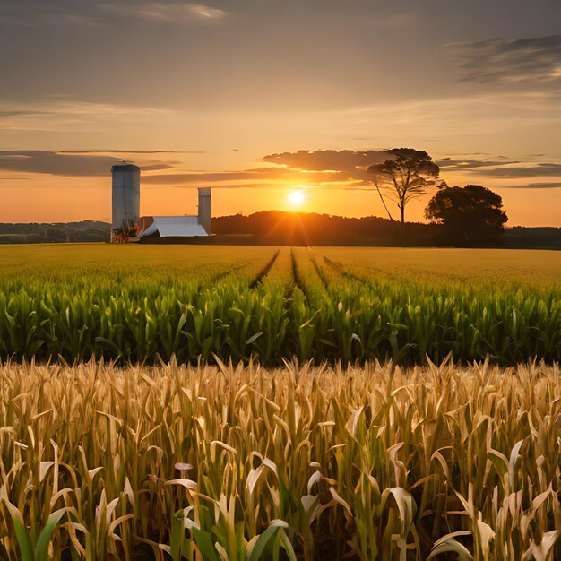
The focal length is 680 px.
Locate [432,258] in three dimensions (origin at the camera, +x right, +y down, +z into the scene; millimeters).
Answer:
(9411, -1360, 42125)

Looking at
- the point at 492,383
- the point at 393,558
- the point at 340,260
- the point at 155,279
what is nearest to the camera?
the point at 393,558

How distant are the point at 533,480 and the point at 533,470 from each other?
0.07 metres

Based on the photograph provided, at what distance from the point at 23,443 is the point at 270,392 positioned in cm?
142

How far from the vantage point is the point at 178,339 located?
32.3 feet

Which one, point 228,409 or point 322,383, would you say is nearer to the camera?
point 228,409

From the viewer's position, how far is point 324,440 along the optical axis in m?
3.33

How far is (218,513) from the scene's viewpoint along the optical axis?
7.95ft

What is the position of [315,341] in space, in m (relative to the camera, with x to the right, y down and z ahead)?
(0.51, 0.91, 10.06)

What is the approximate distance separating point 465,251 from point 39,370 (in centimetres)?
5521

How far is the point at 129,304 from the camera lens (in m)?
10.3

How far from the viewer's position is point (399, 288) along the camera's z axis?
13625 millimetres

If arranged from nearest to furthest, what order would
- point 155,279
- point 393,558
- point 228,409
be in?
point 393,558
point 228,409
point 155,279

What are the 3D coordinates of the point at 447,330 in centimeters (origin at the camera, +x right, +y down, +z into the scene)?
(251, 75, 1023)

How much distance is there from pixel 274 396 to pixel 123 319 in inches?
260

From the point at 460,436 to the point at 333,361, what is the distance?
21.3 ft

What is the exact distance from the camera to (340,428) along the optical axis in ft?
10.7

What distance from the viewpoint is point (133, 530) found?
2.86 metres

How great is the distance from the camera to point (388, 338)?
32.5 feet

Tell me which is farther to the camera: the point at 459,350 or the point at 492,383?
the point at 459,350

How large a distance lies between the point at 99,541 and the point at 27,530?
37cm

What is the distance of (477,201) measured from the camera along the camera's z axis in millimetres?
71188

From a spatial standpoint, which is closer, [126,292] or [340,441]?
[340,441]
